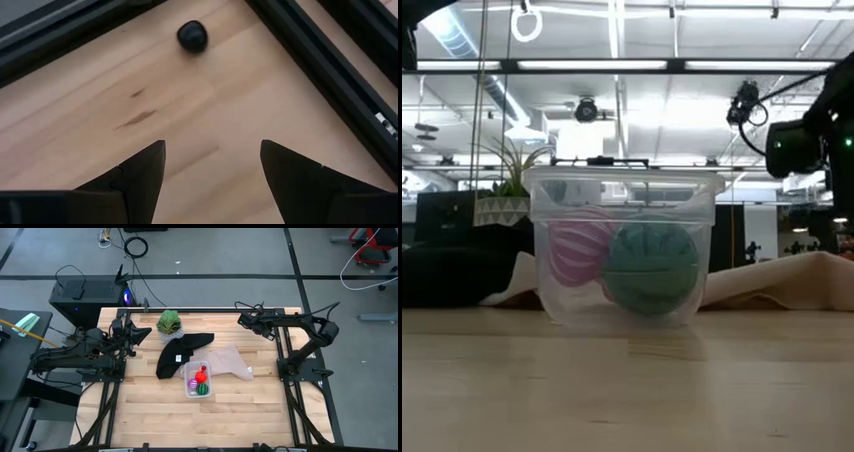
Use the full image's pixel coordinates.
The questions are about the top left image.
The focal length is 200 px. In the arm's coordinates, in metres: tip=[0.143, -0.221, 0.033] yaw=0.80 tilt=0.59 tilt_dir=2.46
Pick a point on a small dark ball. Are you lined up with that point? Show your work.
Small dark ball: at (191, 35)
Going straight down, the gripper lands at: (215, 150)
Offset right in the image ≈ -0.018 m
Offset up in the image ≈ 0.090 m
Image right, in the arm's axes = (cos(yaw), sin(yaw)) = (cos(0.80), sin(0.80)) = (0.697, 0.717)
Image up, in the arm's axes = (-sin(yaw), cos(yaw)) = (-0.717, 0.697)
Move = offset right * image right + offset up * image up = -0.018 * (0.697, 0.717) + 0.090 * (-0.717, 0.697) = (-0.077, 0.050) m
New position = tip + move = (0.143, -0.221) + (-0.077, 0.050) = (0.066, -0.171) m
Distance to move = sqrt((-0.077)^2 + 0.050^2) = 0.092 m
Lined up (within 0.02 m)? 0.092 >= 0.02, so no
